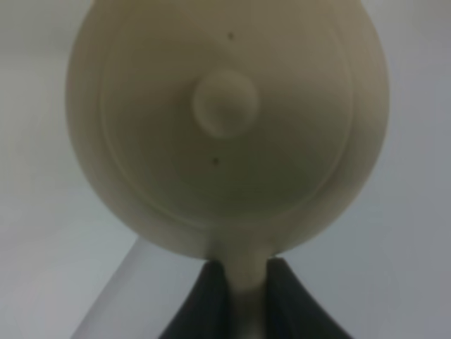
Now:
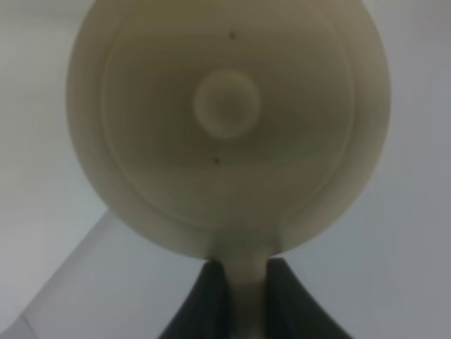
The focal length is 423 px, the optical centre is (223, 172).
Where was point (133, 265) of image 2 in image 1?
[167, 288]
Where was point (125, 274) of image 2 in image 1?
[160, 297]
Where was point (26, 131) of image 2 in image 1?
[54, 164]
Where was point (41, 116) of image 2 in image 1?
[66, 149]
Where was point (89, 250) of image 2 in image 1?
[124, 277]
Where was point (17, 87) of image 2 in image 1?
[42, 123]
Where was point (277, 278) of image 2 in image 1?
on the gripper
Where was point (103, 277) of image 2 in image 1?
[139, 303]
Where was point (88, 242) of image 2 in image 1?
[123, 269]
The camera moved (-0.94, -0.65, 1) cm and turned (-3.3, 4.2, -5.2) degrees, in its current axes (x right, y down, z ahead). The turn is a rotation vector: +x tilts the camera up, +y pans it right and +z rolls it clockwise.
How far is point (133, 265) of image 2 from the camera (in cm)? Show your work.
Match in image 1: (167, 288)
Lens distortion: small
Without the rotation = (167, 288) rotated by (3.3, -4.2, 5.2) degrees = (127, 257)
Parallax in y = 257 - 265 = -8 px, too small to triangulate
Depth by eye ≈ 42.4 cm
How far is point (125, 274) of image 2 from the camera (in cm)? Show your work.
Match in image 1: (160, 297)
Lens distortion: small
Without the rotation = (160, 297) rotated by (3.3, -4.2, 5.2) degrees = (119, 265)
Parallax in y = 265 - 274 = -9 px, too small to triangulate
Depth by eye ≈ 43.2 cm
